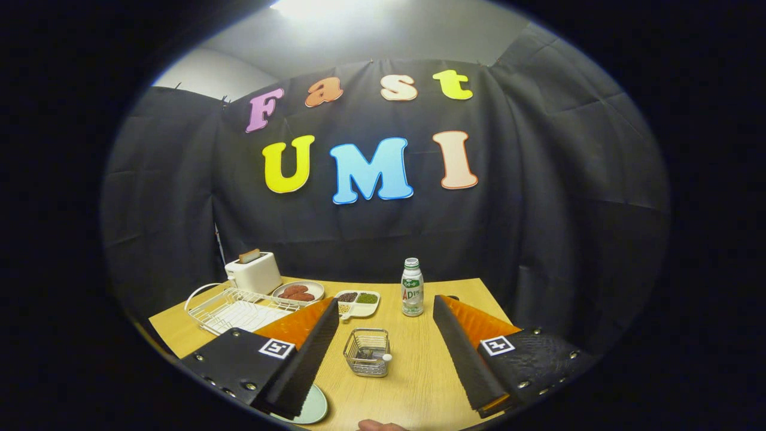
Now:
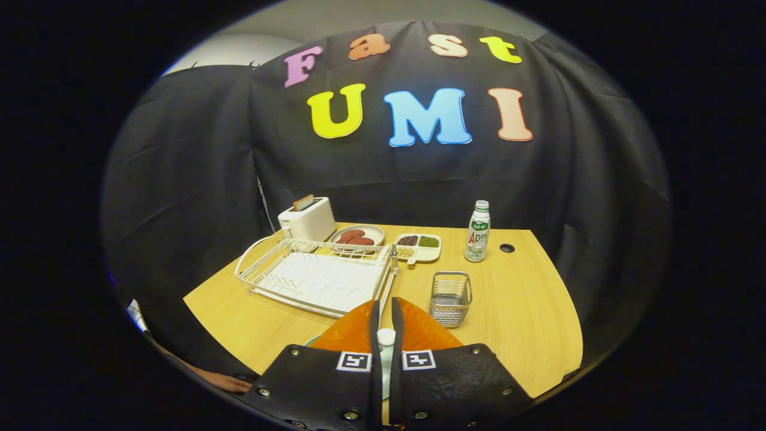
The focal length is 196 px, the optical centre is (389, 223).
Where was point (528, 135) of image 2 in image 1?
[472, 181]
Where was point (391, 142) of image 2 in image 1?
[335, 199]
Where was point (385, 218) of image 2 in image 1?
[330, 274]
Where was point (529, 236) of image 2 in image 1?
[477, 285]
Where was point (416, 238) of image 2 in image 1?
[356, 295]
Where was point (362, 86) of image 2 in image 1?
[312, 138]
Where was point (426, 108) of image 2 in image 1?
[369, 161]
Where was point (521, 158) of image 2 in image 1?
[466, 206]
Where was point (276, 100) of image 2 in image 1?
[237, 145]
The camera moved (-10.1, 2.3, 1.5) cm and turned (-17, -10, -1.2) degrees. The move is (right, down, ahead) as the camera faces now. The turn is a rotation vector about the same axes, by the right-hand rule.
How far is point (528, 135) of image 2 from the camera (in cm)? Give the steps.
In image 1: (472, 181)
Lens distortion: too large to triangulate
Estimated depth ≈ 59.9 cm
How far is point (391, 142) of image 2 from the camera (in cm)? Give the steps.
In image 1: (335, 199)
Lens distortion: too large to triangulate
Estimated depth ≈ 76.4 cm
